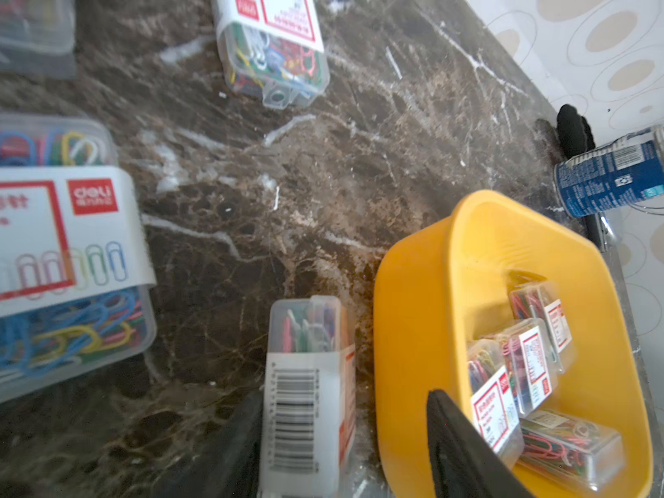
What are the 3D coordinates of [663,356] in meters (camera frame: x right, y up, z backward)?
(0.647, -0.196, -0.511)

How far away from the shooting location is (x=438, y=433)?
0.082m

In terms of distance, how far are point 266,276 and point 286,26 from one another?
0.116 meters

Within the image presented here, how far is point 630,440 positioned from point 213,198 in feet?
1.093

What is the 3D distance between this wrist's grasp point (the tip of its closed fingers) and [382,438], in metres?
0.060

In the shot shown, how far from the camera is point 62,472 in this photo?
0.088 m

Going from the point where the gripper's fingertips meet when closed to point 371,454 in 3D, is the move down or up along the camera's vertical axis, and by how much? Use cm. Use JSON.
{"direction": "down", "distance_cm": 5.1}

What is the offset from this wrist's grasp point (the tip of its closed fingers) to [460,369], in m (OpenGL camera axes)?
(0.042, 0.009, -0.004)

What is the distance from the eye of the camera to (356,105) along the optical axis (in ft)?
0.633

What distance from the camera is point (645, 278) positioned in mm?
551

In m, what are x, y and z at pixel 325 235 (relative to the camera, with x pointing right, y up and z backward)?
(-0.003, 0.007, -0.157)

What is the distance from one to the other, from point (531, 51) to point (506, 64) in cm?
11.1

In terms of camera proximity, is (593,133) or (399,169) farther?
(593,133)

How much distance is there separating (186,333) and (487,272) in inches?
9.04

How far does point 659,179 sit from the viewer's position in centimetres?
31.8

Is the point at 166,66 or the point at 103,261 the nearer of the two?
the point at 103,261

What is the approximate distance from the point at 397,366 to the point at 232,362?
7.4 centimetres

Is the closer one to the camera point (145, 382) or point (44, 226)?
point (44, 226)

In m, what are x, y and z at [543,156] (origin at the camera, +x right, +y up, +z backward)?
(0.314, 0.129, -0.398)

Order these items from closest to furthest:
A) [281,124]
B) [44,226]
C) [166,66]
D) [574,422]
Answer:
[44,226]
[166,66]
[281,124]
[574,422]

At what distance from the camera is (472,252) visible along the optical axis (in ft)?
0.686

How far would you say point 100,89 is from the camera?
4.45 inches

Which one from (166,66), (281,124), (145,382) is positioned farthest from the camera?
(281,124)

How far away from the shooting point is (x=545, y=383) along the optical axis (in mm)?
201

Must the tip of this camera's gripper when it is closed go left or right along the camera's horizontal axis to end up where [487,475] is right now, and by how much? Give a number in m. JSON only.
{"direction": "right", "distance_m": 0.029}

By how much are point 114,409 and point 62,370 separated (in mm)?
27

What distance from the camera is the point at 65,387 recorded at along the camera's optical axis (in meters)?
0.092
